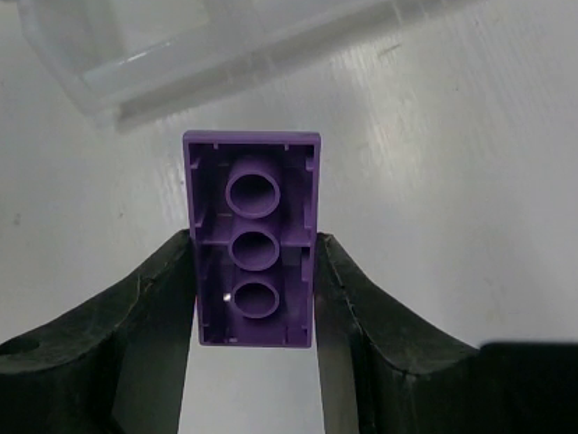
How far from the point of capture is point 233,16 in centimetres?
33.0

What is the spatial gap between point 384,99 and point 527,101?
0.089 m

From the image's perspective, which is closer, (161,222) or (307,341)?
(307,341)

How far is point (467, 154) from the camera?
350 mm

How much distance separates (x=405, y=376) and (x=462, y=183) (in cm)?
32.4

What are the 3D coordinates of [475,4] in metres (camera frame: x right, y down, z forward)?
(0.122, -0.139, 0.353)

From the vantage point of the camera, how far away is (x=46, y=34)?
0.329 metres

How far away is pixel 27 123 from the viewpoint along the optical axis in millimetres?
404

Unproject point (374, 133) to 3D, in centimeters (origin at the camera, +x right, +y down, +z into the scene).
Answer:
(5.6, -5.5, 36.0)

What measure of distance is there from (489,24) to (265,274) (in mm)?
286

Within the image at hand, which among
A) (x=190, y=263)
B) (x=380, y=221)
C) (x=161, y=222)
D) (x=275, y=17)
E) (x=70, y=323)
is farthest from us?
(x=161, y=222)

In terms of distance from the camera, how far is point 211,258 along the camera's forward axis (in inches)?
5.60

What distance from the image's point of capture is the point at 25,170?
1.319 feet

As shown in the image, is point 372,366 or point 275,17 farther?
point 275,17

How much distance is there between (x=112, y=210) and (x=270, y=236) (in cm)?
28.4

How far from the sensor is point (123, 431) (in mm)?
81

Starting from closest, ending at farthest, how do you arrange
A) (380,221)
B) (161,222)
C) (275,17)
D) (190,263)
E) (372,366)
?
(372,366) < (190,263) < (275,17) < (380,221) < (161,222)

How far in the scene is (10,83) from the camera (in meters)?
0.408

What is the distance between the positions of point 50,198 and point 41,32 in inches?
4.96

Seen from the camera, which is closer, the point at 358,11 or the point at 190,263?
the point at 190,263

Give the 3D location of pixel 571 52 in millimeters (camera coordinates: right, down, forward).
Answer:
(178, -104, 342)

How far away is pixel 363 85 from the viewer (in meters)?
0.363

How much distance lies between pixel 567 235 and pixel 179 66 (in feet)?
0.869
